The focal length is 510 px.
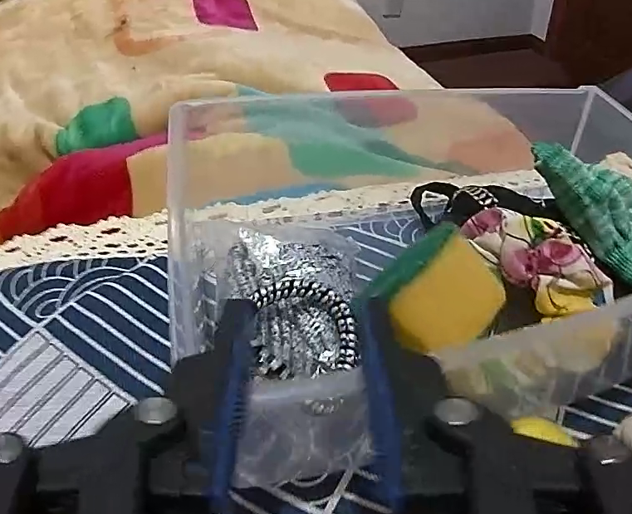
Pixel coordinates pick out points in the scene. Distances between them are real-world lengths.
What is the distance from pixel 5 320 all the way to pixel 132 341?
6.9 centimetres

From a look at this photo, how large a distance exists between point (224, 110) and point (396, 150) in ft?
0.325

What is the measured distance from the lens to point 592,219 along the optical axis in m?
0.201

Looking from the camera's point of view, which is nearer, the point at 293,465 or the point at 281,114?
the point at 293,465

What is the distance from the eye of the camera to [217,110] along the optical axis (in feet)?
0.749

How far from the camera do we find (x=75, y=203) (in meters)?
0.377

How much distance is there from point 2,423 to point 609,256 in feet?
0.880

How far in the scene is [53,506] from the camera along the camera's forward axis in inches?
2.65

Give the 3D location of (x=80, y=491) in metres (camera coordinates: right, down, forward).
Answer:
(-0.034, 0.036, 0.064)

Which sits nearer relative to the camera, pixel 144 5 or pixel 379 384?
pixel 379 384

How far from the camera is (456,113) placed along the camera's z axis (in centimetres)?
26.6

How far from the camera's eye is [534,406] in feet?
0.599

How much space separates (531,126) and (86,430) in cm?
28.5

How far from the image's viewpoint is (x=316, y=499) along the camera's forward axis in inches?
6.74

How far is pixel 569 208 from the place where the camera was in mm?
210

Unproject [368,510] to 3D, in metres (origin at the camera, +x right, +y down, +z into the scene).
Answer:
(0.019, 0.092, 0.169)

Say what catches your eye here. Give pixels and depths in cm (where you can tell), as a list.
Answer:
- clear plastic box (590, 95)
- black-and-white cord (348, 330)
- green knitted glove (615, 215): 20.1 cm
- colourful blanket (159, 49): 55.5 cm
- blue-and-white striped cover (42, 398): 18.6 cm
- yellow sponge (445, 298): 14.1 cm

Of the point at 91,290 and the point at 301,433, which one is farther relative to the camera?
the point at 91,290
